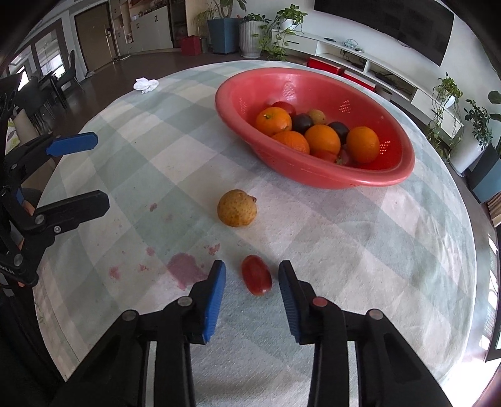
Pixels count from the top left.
(1) Which half of the photo should I crop off to keep the part of the red bowl seen at column 369, row 180, right or left? Return JSON.
Solution: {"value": "left"}
(2) To drag a selection box from the center of the small red tomato seen at column 255, row 279 to the center of the round yellow-brown fruit seen at column 237, row 207 in top-origin pixel coordinates, would the y displacement be negative or positive? Return JSON.
Solution: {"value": "negative"}
